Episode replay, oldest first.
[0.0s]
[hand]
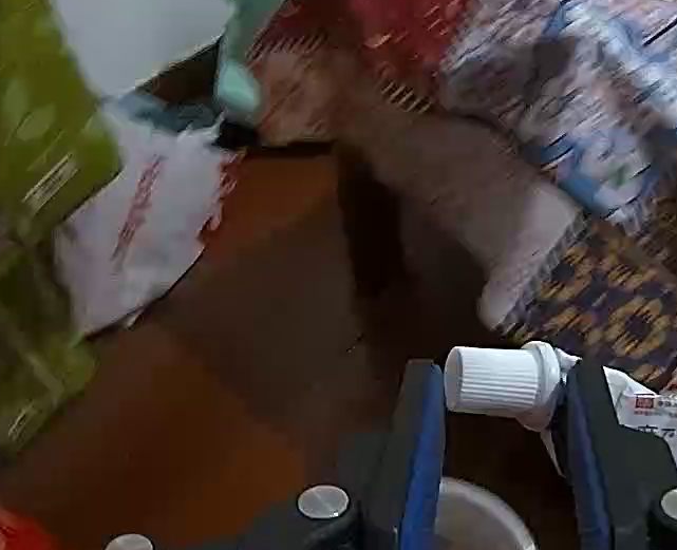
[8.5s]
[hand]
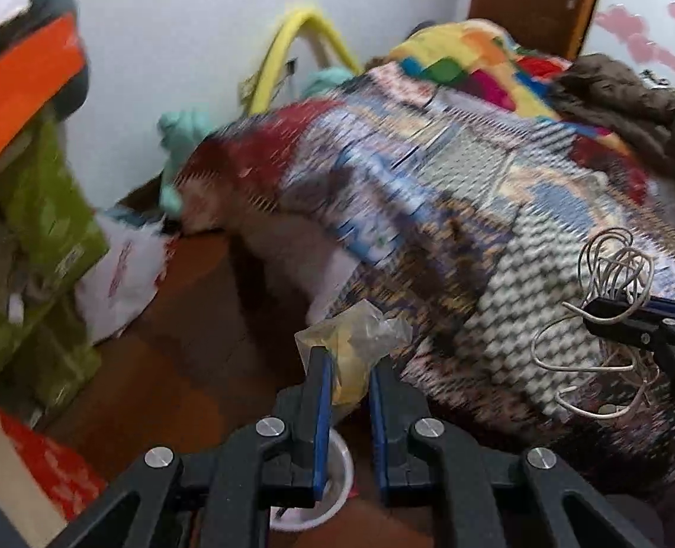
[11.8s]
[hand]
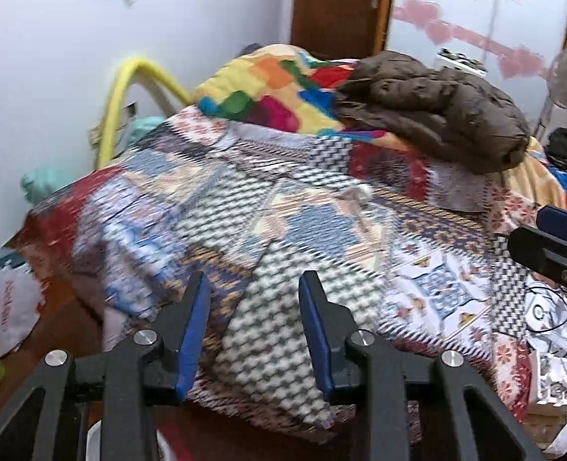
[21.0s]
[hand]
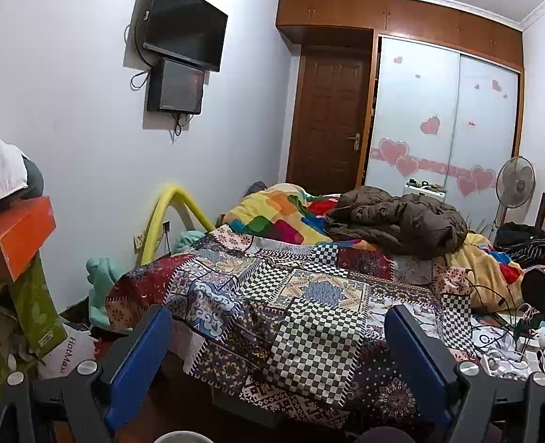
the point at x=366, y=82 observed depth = 2841 millimetres
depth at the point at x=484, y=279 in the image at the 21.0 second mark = 864 millimetres
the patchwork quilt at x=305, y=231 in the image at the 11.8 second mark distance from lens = 514 millimetres
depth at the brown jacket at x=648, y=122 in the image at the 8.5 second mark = 532 millimetres
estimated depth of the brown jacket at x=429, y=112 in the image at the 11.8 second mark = 630 millimetres
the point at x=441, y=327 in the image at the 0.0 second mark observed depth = 851 millimetres
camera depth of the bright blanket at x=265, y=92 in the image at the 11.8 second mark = 822 millimetres
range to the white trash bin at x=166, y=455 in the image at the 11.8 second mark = 438 millimetres
